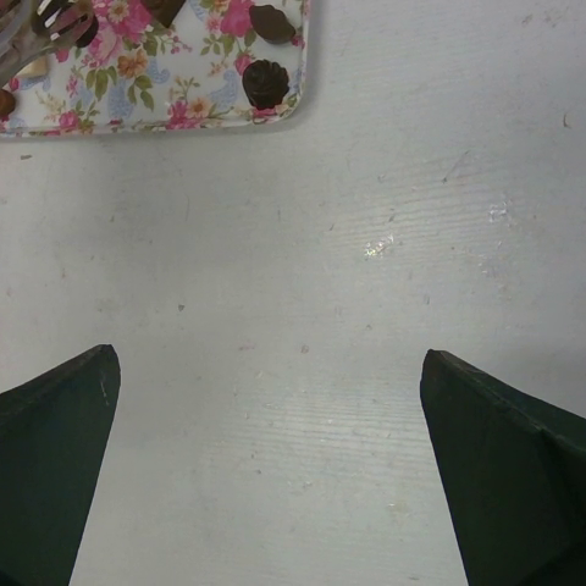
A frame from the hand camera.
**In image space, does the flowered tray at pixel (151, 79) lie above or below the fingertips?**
Above.

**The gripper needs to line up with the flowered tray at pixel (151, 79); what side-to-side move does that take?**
0.085 m left.

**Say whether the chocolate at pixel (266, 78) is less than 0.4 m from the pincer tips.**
Yes.

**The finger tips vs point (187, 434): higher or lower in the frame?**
Higher.

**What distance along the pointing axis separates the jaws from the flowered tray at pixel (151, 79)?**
Around 0.266 m.

